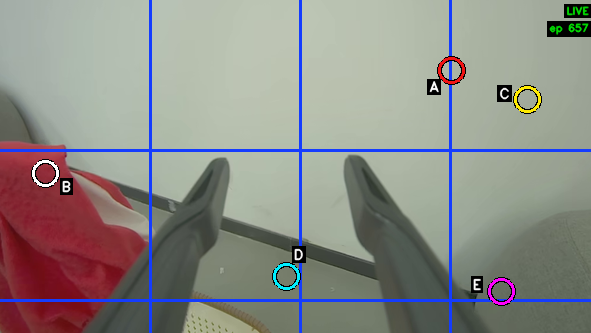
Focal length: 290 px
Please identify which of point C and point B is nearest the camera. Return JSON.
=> {"estimate": "point B"}
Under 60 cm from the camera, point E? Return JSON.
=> {"estimate": true}
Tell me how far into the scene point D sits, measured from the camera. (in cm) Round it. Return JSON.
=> {"estimate_cm": 66}
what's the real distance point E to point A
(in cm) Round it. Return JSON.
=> {"estimate_cm": 30}
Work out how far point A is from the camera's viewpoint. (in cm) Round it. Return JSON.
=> {"estimate_cm": 40}
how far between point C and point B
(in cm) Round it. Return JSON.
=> {"estimate_cm": 51}
